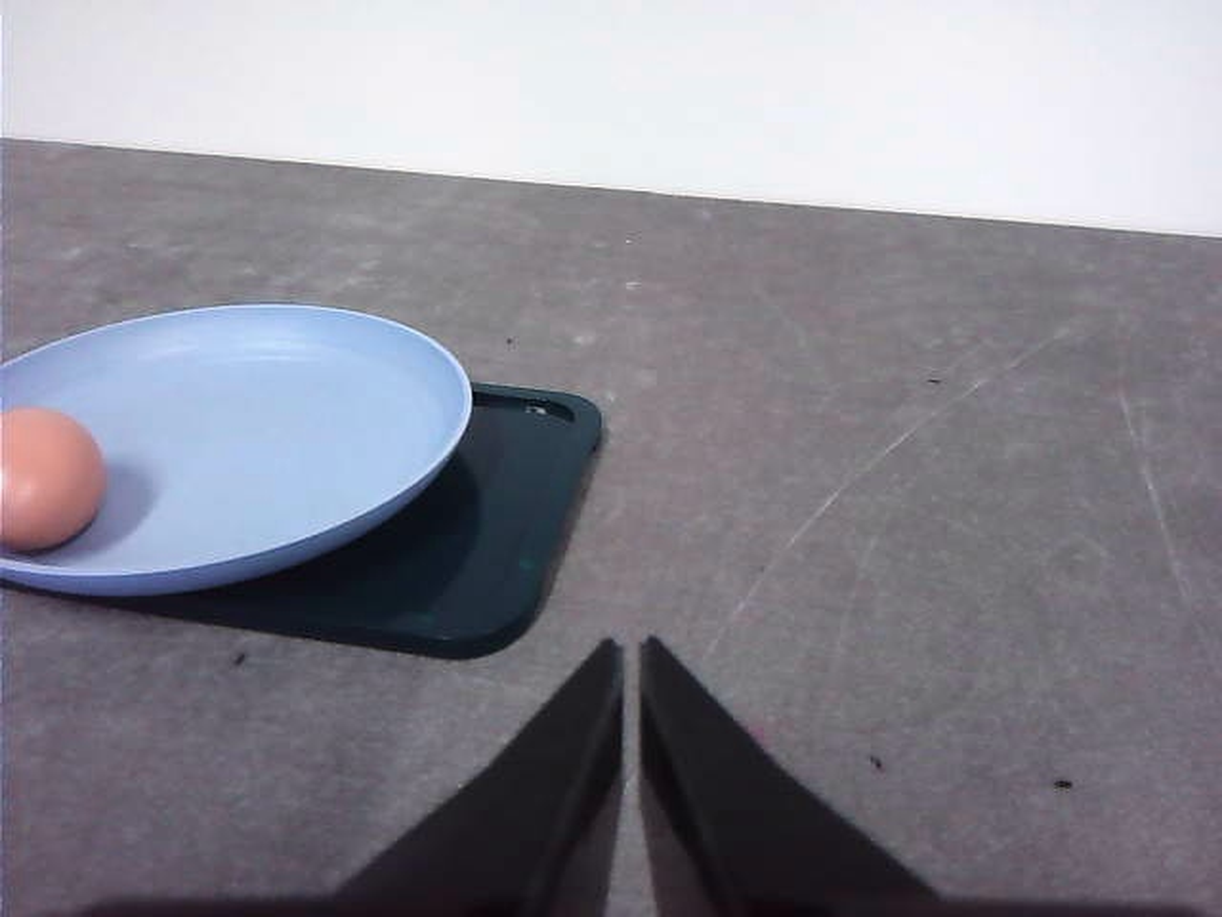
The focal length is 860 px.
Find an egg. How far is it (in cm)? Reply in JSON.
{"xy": [52, 469], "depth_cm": 28.1}
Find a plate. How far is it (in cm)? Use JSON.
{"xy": [264, 430], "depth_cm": 36.4}
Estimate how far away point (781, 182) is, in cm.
69.3
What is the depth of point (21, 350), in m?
0.433
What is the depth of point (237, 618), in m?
0.281
